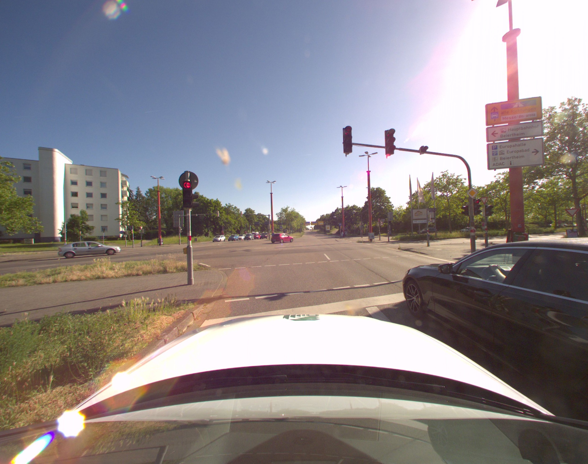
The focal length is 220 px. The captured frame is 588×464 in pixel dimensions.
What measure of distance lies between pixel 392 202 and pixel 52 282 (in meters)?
68.9

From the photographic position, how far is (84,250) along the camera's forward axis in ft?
62.9

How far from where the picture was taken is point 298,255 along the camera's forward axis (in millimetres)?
14471

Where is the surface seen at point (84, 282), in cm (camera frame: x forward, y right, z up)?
(782, -760, -182)

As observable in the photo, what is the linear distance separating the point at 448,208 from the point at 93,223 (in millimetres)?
77730

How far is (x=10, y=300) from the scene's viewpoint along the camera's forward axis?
18.9ft

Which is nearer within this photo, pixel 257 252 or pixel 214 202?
pixel 257 252

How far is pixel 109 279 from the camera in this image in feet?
26.7

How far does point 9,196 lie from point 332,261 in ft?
166

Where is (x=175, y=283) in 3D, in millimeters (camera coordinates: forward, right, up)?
(7051, -3933, -1673)

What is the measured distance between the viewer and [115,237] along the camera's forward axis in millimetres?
52440

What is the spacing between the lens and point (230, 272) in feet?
29.3

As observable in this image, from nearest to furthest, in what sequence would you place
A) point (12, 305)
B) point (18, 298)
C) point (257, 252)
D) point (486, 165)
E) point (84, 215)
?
point (12, 305), point (18, 298), point (486, 165), point (257, 252), point (84, 215)

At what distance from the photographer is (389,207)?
218 ft

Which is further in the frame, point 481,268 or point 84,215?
point 84,215

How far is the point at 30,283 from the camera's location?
7.79 meters

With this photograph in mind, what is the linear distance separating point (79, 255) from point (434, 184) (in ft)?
142

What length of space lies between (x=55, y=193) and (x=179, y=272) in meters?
62.8

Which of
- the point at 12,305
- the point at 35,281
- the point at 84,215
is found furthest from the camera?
the point at 84,215

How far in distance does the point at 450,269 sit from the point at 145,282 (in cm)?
844

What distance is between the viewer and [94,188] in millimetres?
54635

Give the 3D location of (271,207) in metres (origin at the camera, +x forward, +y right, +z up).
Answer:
(48.21, -5.82, 4.92)
